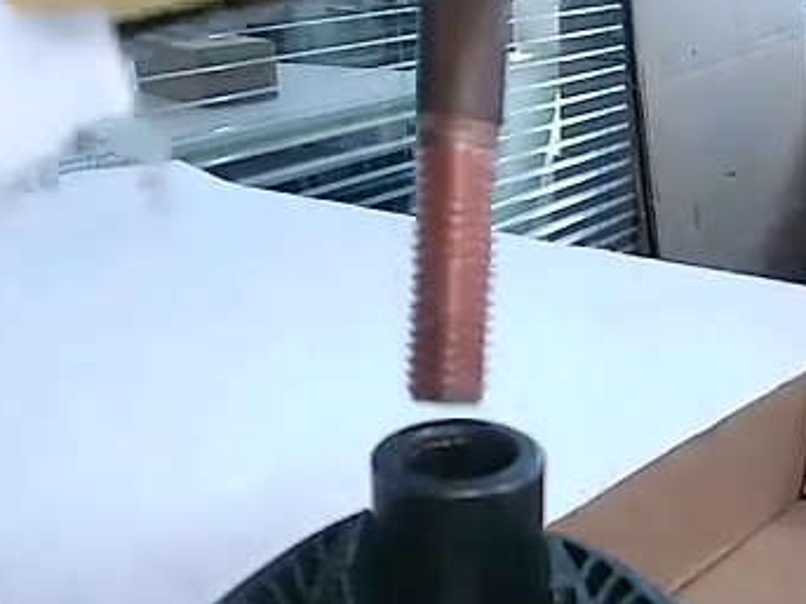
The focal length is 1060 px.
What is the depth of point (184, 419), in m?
0.368
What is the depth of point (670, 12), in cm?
93.2
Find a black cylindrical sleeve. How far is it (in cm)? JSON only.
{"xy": [454, 499], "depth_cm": 10.6}
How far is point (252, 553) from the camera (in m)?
0.286
